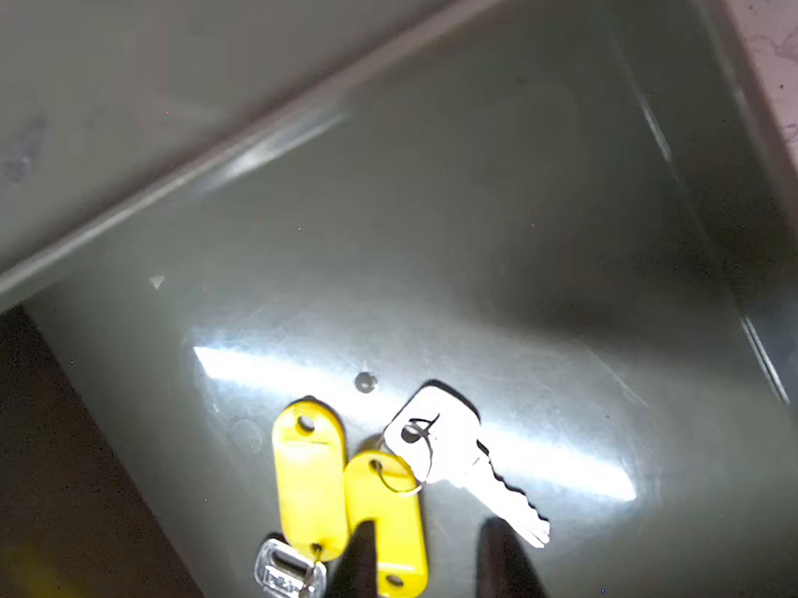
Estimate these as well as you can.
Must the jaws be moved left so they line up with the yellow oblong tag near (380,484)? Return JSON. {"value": true}
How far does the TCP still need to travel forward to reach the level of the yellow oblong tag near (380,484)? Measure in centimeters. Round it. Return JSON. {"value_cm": 4}
